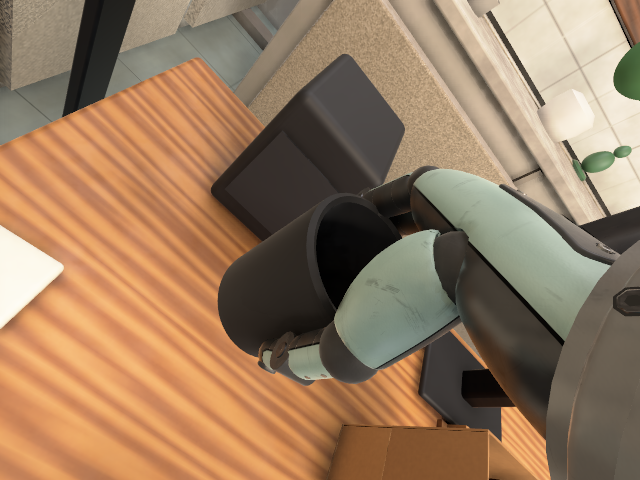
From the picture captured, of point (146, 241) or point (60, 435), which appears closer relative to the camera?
point (60, 435)

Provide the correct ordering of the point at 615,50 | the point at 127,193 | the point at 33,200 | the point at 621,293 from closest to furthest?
1. the point at 621,293
2. the point at 33,200
3. the point at 127,193
4. the point at 615,50

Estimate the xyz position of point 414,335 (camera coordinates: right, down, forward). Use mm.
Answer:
(23, 23, 78)

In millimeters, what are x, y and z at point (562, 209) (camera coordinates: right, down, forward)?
(985, -124, 1336)

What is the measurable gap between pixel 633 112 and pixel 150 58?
7.521 feet

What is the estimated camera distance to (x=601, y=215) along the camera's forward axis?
157.7cm

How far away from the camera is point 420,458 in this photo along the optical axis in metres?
0.355

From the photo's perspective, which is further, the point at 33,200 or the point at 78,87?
the point at 78,87

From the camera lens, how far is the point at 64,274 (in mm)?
320

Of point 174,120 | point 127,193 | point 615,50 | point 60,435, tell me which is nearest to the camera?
point 60,435

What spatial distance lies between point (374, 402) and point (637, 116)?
206.6 cm

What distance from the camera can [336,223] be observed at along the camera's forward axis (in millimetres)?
148

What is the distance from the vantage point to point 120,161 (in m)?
0.395

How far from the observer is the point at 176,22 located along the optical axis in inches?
44.56

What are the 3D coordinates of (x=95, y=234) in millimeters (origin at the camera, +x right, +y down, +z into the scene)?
(-239, -6, 350)

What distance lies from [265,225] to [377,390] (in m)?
0.327

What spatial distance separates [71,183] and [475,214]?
0.412 meters

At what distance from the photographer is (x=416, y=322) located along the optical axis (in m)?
0.076

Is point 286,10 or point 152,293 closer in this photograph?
point 152,293

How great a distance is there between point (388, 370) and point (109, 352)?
42.7cm

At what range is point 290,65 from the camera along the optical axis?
126.5 cm

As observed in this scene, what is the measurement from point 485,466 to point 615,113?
2.093 m

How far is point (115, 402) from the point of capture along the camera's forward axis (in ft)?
1.020
